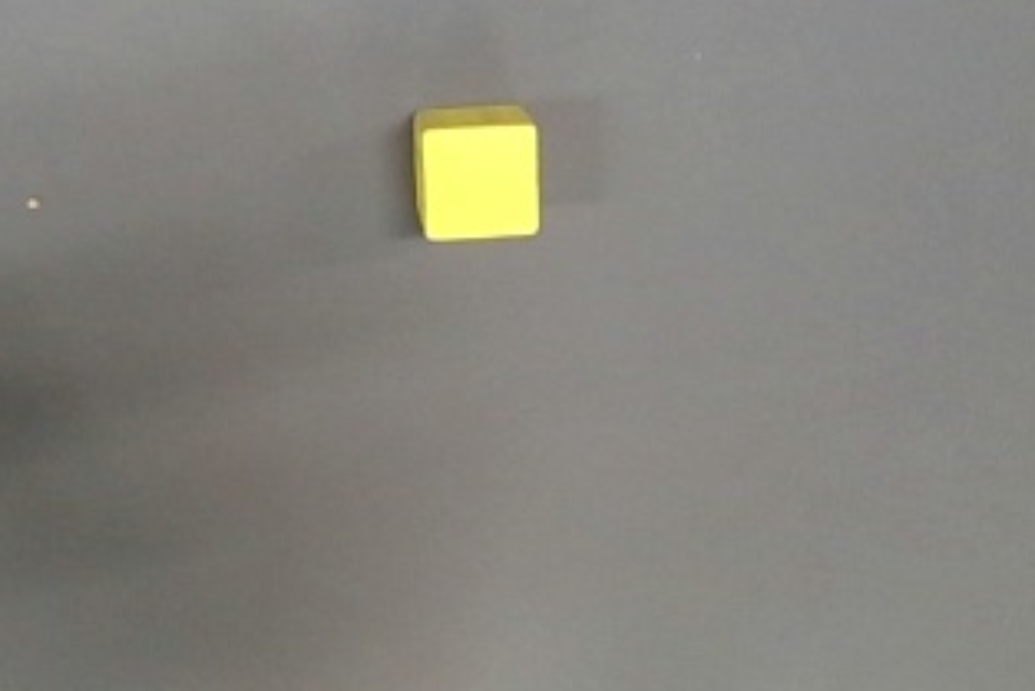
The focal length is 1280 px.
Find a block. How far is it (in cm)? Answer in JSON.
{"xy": [477, 176], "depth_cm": 54.5}
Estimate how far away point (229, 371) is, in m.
0.623
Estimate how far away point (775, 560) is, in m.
0.665
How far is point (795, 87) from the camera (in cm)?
58.8
